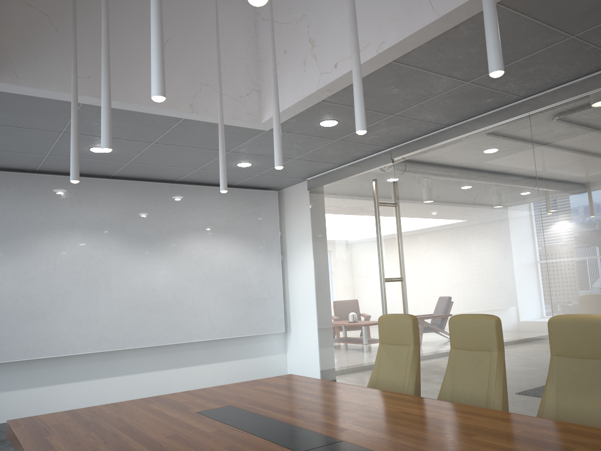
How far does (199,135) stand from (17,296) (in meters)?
3.28

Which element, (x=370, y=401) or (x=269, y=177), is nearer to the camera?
(x=370, y=401)

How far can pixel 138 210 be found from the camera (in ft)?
25.7

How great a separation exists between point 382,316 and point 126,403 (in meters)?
2.22

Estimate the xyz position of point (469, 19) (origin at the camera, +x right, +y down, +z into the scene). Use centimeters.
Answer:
(121, -147, 373)

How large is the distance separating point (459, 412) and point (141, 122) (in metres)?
4.17

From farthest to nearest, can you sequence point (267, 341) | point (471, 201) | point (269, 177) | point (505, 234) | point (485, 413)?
point (267, 341) > point (269, 177) > point (471, 201) > point (505, 234) > point (485, 413)

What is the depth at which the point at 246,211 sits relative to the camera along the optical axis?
8863 millimetres

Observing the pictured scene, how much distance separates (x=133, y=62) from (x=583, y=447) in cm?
464

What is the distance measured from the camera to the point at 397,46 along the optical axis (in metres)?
4.06

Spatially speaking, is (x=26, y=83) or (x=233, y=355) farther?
(x=233, y=355)

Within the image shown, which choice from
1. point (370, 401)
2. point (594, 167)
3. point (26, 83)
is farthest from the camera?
point (594, 167)

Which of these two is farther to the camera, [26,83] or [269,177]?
[269,177]

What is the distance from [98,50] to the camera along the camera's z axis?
479 cm

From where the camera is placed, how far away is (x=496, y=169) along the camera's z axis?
18.8 ft

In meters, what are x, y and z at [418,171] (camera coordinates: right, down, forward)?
(1.51, -0.69, 6.68)

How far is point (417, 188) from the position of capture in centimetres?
668

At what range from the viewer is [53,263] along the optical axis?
707cm

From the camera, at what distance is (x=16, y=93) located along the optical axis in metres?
4.51

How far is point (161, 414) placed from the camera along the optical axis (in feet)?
11.2

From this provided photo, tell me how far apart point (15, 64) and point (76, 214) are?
3.27 metres

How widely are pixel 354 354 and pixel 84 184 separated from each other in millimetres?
4598

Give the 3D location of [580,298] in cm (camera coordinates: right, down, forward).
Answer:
(266, 69, 494)
